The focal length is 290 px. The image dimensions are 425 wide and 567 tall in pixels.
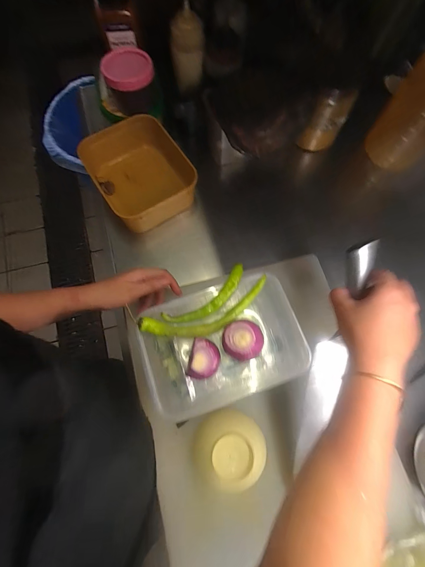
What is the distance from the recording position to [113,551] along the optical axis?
0.237m

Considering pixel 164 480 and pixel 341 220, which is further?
pixel 341 220

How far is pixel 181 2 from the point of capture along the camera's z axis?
52.0 cm

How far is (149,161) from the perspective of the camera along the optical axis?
581mm

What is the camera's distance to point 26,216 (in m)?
1.701

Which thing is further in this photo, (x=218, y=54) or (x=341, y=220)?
(x=341, y=220)

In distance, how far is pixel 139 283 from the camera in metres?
0.418

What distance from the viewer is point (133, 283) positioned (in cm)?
41.6

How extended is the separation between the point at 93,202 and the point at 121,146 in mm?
1160

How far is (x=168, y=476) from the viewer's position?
1.315 ft

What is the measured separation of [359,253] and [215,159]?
0.366 m

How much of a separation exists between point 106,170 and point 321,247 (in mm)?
533

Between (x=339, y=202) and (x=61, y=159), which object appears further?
(x=61, y=159)

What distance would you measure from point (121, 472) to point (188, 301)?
17.6cm

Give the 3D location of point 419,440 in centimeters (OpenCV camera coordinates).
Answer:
(30.5, 23.2, 42.3)

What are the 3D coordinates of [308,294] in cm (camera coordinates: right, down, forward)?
(17.3, 2.0, 51.4)

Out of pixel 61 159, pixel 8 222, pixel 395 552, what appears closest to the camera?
pixel 395 552

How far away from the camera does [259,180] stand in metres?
0.652

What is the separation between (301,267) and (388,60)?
50.4 centimetres

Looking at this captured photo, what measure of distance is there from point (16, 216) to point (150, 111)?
1.544 meters

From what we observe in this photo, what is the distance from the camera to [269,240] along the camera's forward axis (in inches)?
29.36

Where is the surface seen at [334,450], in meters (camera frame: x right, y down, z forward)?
(0.103, 0.141, 0.241)

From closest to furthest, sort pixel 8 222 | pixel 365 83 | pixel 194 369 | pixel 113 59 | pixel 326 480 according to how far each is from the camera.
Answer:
pixel 326 480 → pixel 194 369 → pixel 113 59 → pixel 365 83 → pixel 8 222
